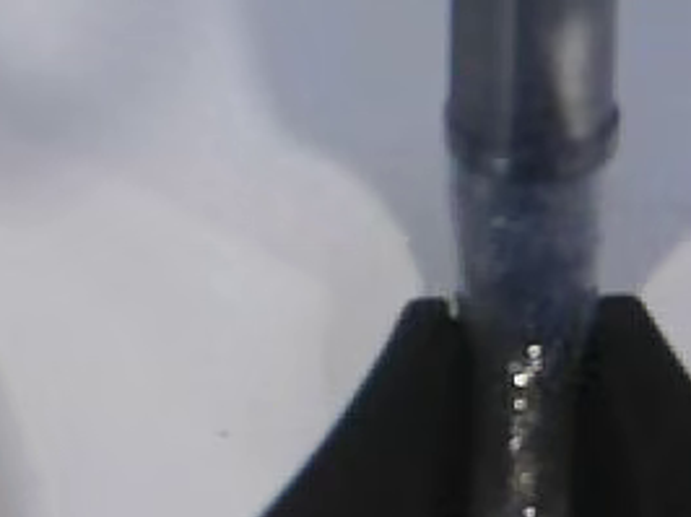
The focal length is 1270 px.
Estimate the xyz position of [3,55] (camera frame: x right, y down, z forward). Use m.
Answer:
(-0.032, -0.019, 0.125)

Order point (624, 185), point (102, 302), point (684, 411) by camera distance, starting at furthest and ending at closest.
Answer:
point (102, 302)
point (624, 185)
point (684, 411)

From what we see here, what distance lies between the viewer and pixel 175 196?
0.438 feet

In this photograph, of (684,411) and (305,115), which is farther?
(305,115)

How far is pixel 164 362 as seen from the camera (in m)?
0.149

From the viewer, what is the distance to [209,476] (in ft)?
0.522

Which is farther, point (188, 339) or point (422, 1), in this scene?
point (188, 339)

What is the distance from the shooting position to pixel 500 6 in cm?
9.3

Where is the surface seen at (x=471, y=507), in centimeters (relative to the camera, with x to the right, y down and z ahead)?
(1.1, 2.2, 11.6)

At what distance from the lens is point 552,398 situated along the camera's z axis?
113mm

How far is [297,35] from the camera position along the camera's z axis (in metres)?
0.119

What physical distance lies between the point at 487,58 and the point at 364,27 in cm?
2.3

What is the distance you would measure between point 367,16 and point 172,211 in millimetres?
32

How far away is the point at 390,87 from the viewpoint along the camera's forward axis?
12.1 cm

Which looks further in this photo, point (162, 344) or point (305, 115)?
point (162, 344)

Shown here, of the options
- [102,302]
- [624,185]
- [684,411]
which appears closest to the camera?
[684,411]

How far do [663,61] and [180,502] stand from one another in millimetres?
82

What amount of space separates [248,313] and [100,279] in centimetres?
1.6

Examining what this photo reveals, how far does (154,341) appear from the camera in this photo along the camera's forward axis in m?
0.147

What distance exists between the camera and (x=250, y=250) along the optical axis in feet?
0.447

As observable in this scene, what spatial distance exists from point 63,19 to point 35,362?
0.148 ft

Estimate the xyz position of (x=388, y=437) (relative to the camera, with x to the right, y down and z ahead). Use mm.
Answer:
(3, 13, 94)
